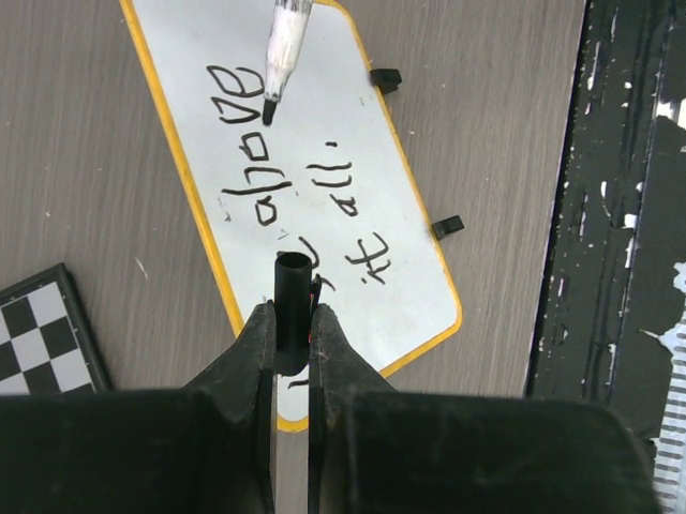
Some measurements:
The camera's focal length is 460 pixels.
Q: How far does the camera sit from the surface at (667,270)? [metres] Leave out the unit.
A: 0.406
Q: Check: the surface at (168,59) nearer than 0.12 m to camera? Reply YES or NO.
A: NO
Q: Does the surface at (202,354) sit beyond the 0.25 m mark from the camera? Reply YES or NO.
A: YES
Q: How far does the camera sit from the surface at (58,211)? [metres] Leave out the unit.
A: 0.460
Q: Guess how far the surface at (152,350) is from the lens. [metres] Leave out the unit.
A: 0.449
